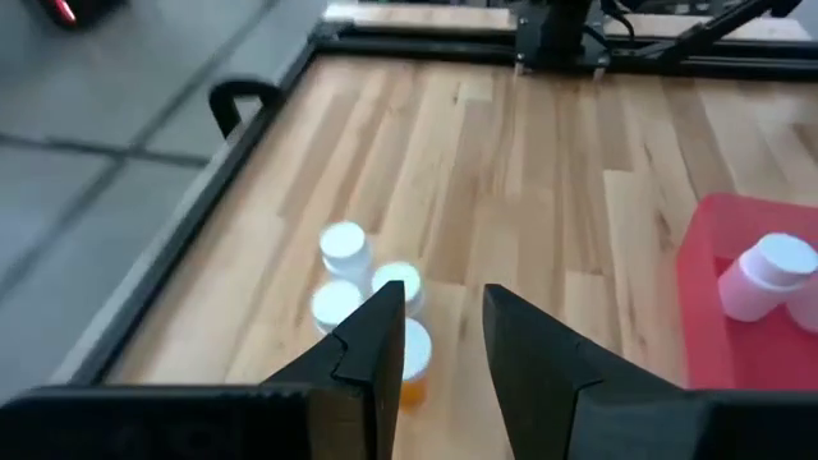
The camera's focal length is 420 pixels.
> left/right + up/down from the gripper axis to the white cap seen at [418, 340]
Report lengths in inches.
Left: 0.2in, down: 4.2in.
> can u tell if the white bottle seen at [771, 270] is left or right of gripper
Right.
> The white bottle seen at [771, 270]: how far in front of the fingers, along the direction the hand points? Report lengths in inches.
Approximately 6.9in.
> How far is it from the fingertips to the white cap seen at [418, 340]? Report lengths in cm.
Approximately 17.5cm.
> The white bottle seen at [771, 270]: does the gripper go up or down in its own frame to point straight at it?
Down.
